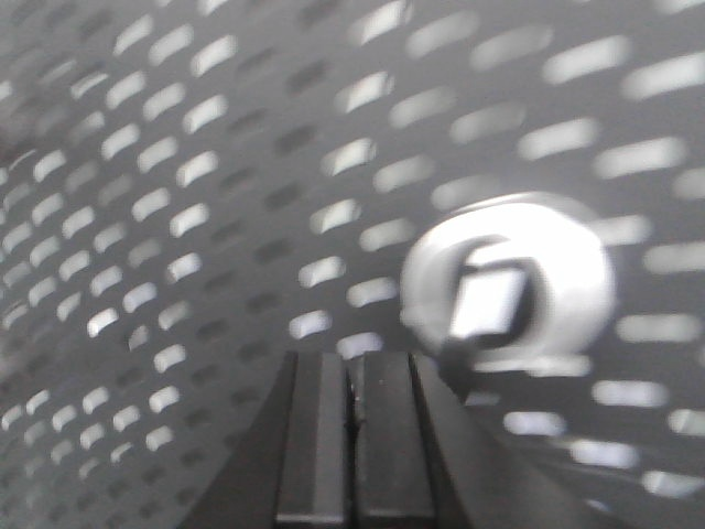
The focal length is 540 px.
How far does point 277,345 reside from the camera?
0.175 metres

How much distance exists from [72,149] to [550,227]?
0.161 metres

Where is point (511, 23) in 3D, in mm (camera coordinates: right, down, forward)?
(38, -53, 130)

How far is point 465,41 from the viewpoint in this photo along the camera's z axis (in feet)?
0.443

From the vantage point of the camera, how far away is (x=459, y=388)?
15.2cm

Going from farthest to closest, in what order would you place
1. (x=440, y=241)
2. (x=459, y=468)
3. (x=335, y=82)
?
(x=335, y=82)
(x=440, y=241)
(x=459, y=468)

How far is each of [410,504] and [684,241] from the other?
0.300 feet

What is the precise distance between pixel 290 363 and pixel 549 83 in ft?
0.289

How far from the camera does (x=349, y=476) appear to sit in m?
0.077

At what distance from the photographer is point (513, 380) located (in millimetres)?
149

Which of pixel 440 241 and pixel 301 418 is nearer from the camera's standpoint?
pixel 301 418

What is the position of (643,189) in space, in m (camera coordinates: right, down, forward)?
(0.067, -0.014, 0.126)

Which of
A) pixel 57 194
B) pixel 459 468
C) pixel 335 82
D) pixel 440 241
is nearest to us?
pixel 459 468

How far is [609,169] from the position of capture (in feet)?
0.420

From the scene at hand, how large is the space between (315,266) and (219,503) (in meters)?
0.098

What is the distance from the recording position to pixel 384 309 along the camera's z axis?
6.13 inches

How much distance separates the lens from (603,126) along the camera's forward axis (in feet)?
0.416

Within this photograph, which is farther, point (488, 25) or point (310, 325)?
point (310, 325)

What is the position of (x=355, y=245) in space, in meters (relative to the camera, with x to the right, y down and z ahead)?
(0.001, -0.001, 0.156)

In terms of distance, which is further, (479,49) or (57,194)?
(57,194)

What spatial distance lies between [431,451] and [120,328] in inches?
5.94

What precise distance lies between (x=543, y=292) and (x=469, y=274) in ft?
0.052

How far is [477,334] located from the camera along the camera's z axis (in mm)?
127
